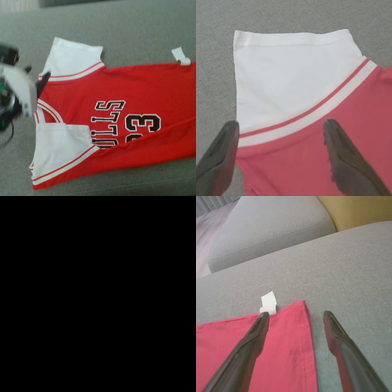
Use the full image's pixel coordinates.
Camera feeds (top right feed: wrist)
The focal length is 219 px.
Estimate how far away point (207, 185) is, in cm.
7.1
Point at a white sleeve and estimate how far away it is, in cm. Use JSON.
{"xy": [289, 70], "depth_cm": 23.4}
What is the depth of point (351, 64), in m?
0.242
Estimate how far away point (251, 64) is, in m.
0.234
